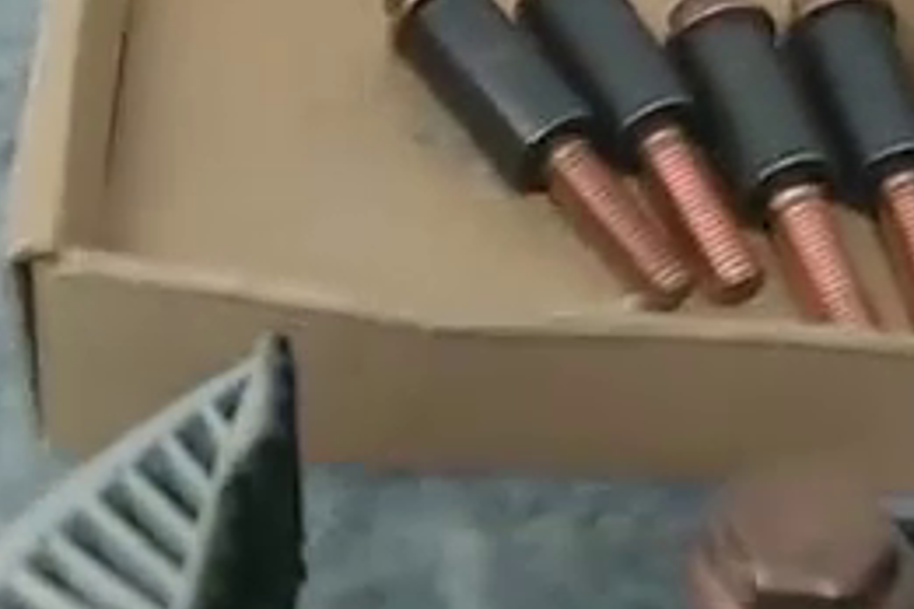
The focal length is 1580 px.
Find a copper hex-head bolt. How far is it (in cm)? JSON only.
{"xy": [488, 71], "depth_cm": 25.6}
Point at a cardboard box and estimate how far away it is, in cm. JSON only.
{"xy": [239, 173], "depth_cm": 25.4}
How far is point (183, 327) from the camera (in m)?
0.193
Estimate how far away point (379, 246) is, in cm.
24.8
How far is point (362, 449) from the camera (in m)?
0.216
